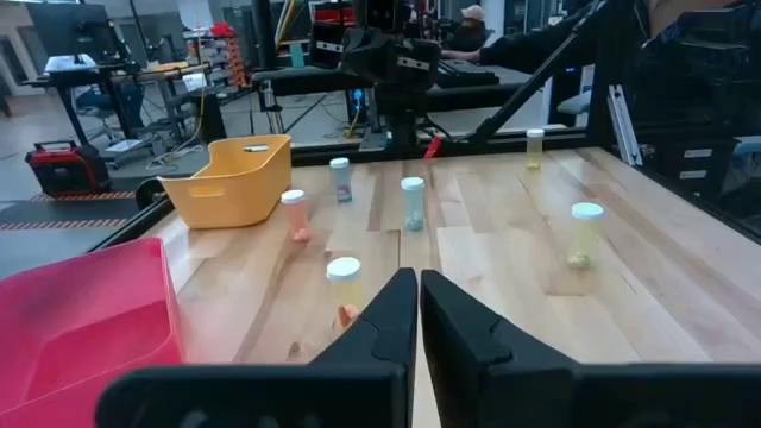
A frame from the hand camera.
Going by the picture, should the yellowish bottle located at column 587, row 212 be shifted left or right to make it more off-centre?
right
Suppose the picture is shown in a mirror. Does the yellow bin located at column 228, row 196 then appear on the left?
no
Splitting the image down the middle and listing items per half, on which half's list, right or left, does the yellowish bottle located at column 587, row 212 not appear?
left
